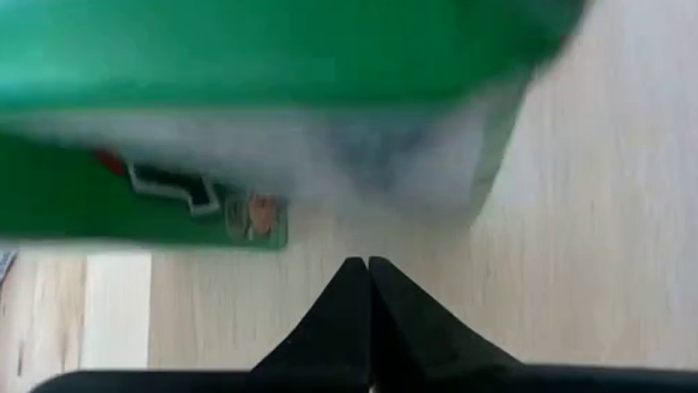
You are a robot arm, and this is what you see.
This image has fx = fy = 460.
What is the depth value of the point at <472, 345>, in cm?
6.6 cm from the camera.
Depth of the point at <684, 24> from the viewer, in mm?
Approximately 132 mm.
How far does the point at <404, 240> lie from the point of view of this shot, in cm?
I'd say 14.4 cm.
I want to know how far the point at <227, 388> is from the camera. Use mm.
33 mm.
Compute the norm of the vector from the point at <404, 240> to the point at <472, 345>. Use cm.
approx 7.8 cm
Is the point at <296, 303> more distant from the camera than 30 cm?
No.
